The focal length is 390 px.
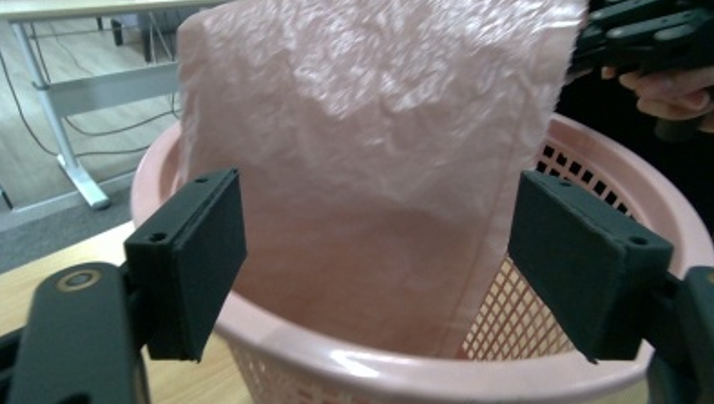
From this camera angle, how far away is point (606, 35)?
0.23 metres

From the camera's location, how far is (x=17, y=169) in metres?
1.71

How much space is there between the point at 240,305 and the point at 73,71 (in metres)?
3.46

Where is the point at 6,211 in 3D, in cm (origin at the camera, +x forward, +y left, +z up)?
(147.1, 133.5, -3.4)

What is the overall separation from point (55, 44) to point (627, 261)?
4.32 meters

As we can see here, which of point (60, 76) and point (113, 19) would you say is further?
point (113, 19)

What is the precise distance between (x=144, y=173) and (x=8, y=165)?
214.2 cm

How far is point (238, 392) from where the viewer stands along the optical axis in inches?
14.15

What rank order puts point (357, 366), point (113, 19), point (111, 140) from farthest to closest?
point (113, 19) → point (111, 140) → point (357, 366)

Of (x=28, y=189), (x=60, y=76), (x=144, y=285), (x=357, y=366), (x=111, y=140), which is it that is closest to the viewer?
(x=144, y=285)

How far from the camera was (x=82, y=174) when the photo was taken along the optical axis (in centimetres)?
166.3

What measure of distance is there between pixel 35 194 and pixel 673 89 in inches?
79.55

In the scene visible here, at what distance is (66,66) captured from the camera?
2845 millimetres

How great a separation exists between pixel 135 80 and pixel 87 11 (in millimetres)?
575

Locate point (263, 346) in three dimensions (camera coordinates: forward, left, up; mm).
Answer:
(113, 27, -42)

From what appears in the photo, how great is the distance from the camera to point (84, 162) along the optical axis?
1824 millimetres

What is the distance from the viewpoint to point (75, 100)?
163.4 cm

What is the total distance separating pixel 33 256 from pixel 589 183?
5.440ft

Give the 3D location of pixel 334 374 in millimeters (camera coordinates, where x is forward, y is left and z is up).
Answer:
(111, 6, -49)

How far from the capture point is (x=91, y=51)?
3173mm

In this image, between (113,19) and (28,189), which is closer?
(28,189)

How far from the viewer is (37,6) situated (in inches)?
46.82

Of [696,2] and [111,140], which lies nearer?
[696,2]
